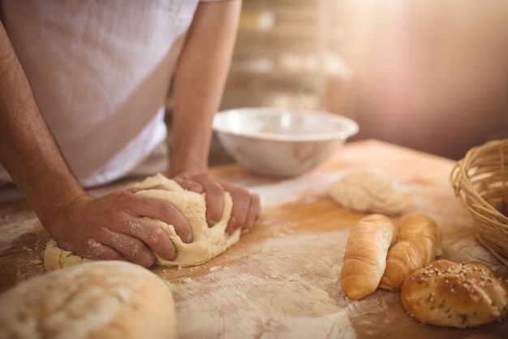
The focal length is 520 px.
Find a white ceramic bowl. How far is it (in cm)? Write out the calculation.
Pixel: (281, 138)
Opposite edges: (218, 138), (355, 133)
Size in the image = √((355 - 218)² + (138 - 133)²) = 137 px
Actual size ≈ 27.4 cm
Distance from the camera = focal length × actual size / size in the image = 520 × 27.4 / 137 = 104.0 cm
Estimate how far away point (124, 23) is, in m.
0.850
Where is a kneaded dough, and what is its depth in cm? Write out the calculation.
Pixel: (195, 218)
Opposite edges: (44, 254), (229, 218)
Size in the image = √((229 - 44)² + (254 - 218)²) = 188 px
Actual size ≈ 26.7 cm
Distance from the camera = focal length × actual size / size in the image = 520 × 26.7 / 188 = 73.9 cm
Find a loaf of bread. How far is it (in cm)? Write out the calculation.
Pixel: (366, 255)
Opposite edges: (351, 298), (380, 215)
Size in the image = √((380 - 351)² + (298 - 215)²) = 88 px
Actual size ≈ 11.7 cm
Distance from the camera = focal length × actual size / size in the image = 520 × 11.7 / 88 = 69.1 cm
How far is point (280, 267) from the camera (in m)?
0.721
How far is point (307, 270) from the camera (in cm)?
71.8
